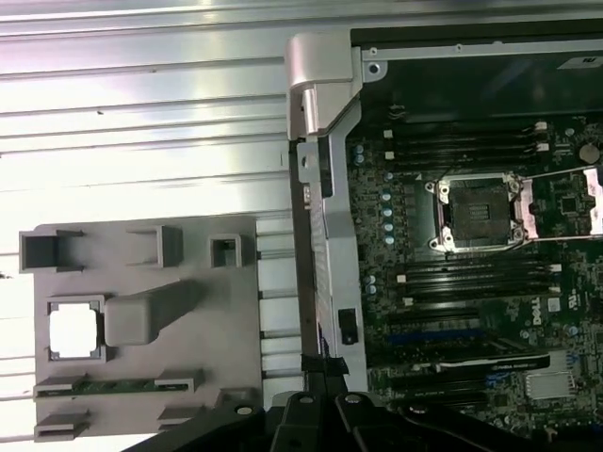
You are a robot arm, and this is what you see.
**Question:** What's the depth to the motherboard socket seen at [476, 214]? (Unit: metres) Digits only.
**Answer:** 0.361

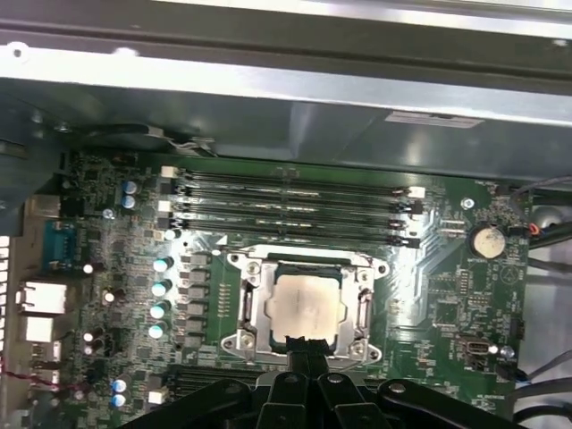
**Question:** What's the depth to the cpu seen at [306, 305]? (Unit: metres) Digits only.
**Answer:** 0.222

